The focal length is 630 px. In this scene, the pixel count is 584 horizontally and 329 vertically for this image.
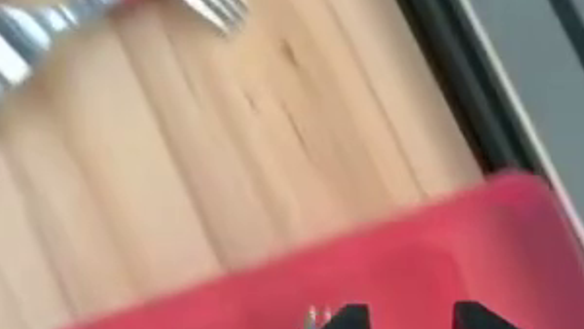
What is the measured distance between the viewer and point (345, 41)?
11.69 inches

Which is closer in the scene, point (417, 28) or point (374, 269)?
point (374, 269)

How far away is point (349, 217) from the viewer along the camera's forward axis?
27.0cm

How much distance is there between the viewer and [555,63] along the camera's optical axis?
4.719 ft

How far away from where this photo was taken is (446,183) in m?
0.289

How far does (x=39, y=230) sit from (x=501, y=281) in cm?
18.6

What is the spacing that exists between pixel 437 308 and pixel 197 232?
10.7 cm

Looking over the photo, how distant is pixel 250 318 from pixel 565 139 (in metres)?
1.306

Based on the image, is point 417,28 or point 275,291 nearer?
point 275,291

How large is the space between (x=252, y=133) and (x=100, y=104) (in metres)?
0.060

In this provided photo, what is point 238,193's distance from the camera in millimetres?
261

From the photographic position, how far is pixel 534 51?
143.1 centimetres

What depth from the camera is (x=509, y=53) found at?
141.0 centimetres

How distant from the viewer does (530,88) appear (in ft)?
4.579

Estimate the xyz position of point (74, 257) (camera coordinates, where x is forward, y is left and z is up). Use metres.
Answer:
(0.237, 0.078, -0.035)

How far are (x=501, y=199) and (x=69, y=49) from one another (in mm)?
176

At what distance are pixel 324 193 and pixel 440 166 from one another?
0.197 feet

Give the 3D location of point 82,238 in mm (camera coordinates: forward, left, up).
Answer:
(240, 76, -28)

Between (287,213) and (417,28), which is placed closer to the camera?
(287,213)

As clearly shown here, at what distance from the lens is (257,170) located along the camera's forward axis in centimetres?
26.6

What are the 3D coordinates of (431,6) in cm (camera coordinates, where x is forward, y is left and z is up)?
(29.7, -6.6, 7.3)
